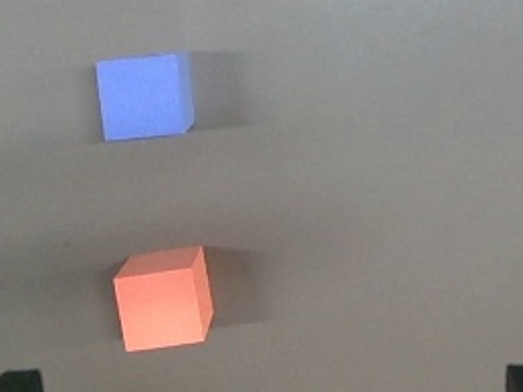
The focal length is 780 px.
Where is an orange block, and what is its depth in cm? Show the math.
Location: (164, 285)
Endpoints: (117, 306), (209, 292)
Apparent size = sqrt((209 - 117)^2 + (306 - 292)^2) = 93 px
Physical size ≈ 7.1 cm
Distance from the camera = focal length * physical size / apparent size = 780 * 7.1 / 93 = 59.5 cm
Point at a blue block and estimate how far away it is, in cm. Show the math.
Location: (146, 91)
Endpoints: (101, 101), (190, 92)
Apparent size = sqrt((190 - 101)^2 + (101 - 92)^2) = 89 px
Physical size ≈ 6.5 cm
Distance from the camera = focal length * physical size / apparent size = 780 * 6.5 / 89 = 57.0 cm
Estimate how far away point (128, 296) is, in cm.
60.2
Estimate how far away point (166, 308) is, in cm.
60.3
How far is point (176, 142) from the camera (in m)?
0.65
